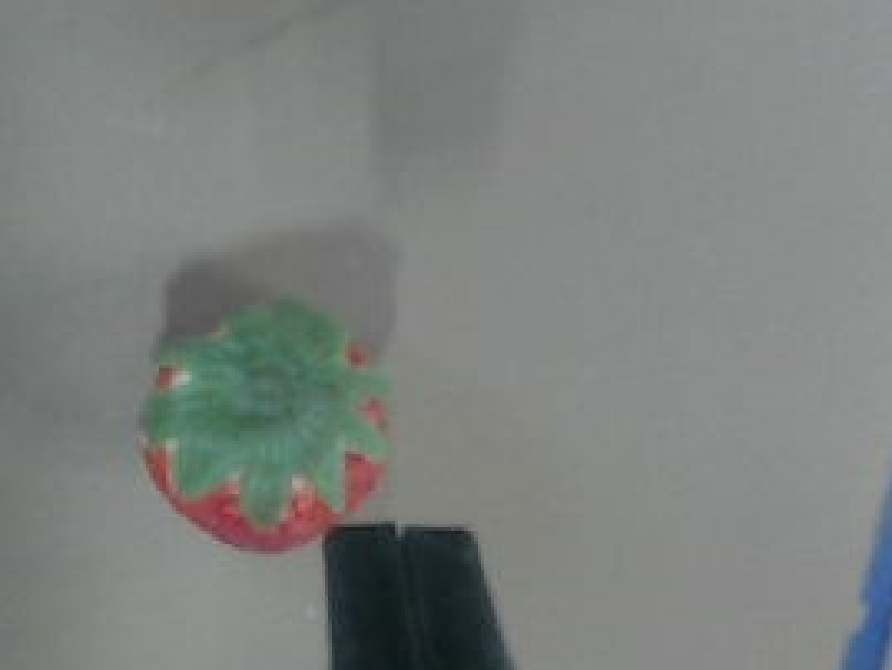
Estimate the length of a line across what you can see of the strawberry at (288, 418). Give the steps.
True span: about 3.4 cm
Edges: (153, 484), (380, 375)
Span in pixels = sqrt((380 - 153)^2 + (484 - 375)^2) = 252 px
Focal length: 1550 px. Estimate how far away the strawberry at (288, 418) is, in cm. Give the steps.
Depth = focal length * true span / span in pixels = 1550 * 3.4 / 252 = 20.9 cm
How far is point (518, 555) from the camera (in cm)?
24.2
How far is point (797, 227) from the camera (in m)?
0.224
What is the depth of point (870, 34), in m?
0.212
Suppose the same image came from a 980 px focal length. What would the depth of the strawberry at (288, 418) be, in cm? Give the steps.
Depth = focal length * true span / span in pixels = 980 * 3.4 / 252 = 13.2 cm
